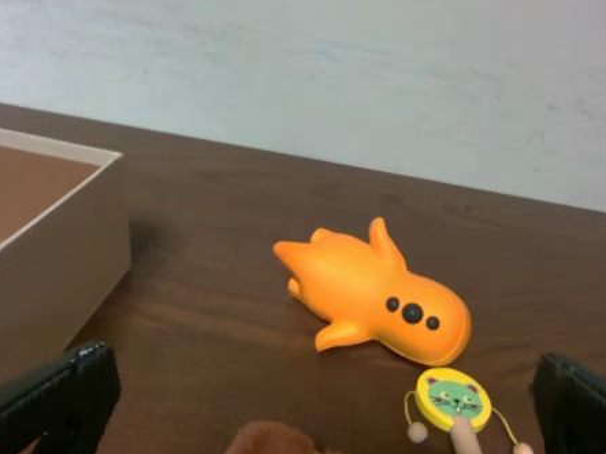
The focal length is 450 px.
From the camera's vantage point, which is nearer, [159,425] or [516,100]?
[159,425]

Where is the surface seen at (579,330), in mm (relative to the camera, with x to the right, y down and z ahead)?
(247, 92, 384)

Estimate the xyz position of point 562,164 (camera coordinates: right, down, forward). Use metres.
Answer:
(0.359, -0.086, 0.593)

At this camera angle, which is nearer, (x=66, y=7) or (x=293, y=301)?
(x=293, y=301)

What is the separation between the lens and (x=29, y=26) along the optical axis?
0.56m

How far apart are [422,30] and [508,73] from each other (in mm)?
123

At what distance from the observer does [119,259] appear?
1.150 feet

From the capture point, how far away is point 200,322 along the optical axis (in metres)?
0.34

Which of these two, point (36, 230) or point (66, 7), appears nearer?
point (36, 230)

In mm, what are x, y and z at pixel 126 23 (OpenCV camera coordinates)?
(-218, -252, 552)

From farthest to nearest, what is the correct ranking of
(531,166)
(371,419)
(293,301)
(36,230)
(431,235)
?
(531,166)
(431,235)
(293,301)
(371,419)
(36,230)

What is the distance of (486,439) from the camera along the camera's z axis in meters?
0.28

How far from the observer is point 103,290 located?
0.33m

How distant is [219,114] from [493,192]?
395mm

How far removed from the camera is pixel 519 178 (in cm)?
60.8

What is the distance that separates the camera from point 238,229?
447 mm

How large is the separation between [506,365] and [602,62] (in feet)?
1.37

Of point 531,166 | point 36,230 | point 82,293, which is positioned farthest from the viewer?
point 531,166

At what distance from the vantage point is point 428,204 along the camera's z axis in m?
0.55

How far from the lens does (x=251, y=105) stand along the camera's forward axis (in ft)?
1.94

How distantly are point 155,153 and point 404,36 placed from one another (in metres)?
0.34

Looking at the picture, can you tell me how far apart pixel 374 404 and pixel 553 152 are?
18.43 inches

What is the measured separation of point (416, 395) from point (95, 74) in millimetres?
553
